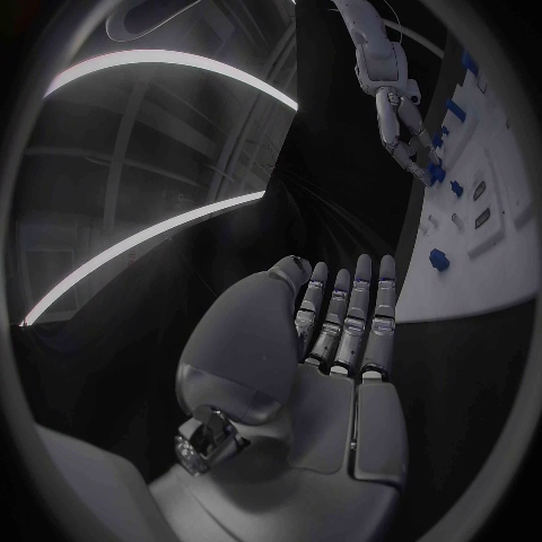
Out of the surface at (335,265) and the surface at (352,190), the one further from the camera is the surface at (352,190).
